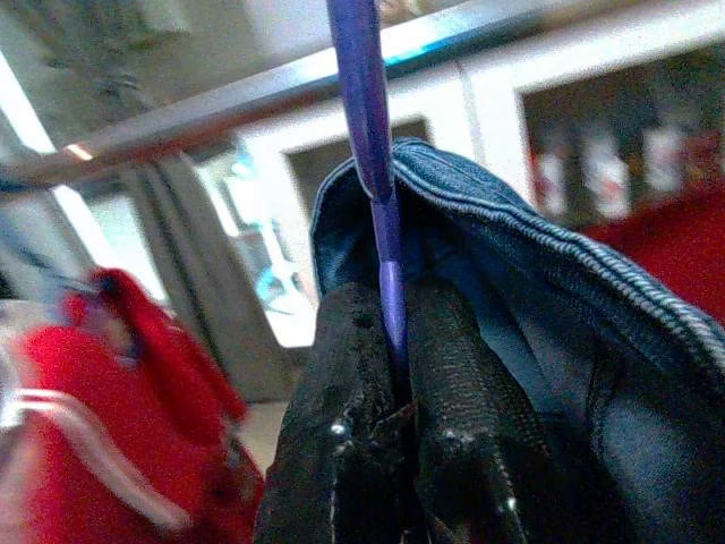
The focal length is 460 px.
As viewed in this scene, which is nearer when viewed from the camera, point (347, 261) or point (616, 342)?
point (616, 342)

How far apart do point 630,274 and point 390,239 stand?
36 millimetres

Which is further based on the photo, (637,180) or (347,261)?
(637,180)

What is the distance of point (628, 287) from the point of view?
6.1 cm

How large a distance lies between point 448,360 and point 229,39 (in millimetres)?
947

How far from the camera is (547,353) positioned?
0.099m

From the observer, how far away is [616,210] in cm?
69.9

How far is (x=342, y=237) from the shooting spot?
12.0cm

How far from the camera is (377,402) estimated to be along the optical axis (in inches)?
2.48

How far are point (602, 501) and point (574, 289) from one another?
44 millimetres

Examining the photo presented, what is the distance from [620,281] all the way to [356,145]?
4.2 cm

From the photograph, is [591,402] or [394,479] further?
[591,402]

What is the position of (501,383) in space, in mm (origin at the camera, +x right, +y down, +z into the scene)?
(19, 16, 61)

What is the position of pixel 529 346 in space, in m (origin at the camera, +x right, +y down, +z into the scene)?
(0.039, 0.019, 0.106)

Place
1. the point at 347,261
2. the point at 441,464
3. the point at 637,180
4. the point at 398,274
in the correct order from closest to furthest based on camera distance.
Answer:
the point at 441,464, the point at 398,274, the point at 347,261, the point at 637,180

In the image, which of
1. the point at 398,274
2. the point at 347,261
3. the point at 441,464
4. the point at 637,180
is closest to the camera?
the point at 441,464

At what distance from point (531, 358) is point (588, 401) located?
0.019 m

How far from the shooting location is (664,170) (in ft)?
2.152

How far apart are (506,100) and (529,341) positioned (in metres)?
0.601

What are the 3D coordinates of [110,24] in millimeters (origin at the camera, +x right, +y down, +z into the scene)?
(-481, -463, 877)

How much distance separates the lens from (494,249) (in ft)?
0.307

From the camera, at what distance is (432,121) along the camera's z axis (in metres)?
0.674

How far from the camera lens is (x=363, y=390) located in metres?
0.063
